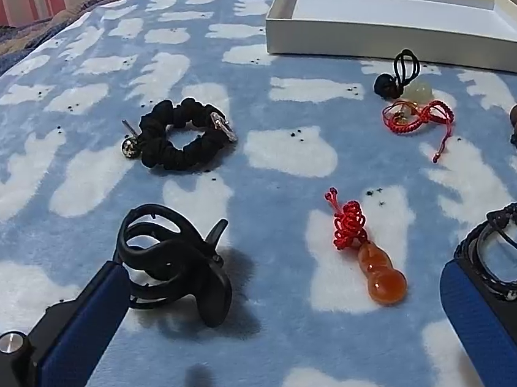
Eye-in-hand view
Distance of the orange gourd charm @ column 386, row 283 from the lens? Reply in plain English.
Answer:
Maybe 15.2 cm.
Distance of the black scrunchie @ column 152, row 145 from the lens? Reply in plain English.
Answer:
Maybe 21.8 cm.
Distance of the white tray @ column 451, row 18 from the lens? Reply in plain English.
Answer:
Maybe 44.8 cm.
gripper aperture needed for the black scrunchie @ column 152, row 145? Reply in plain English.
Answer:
5.8 cm or so.
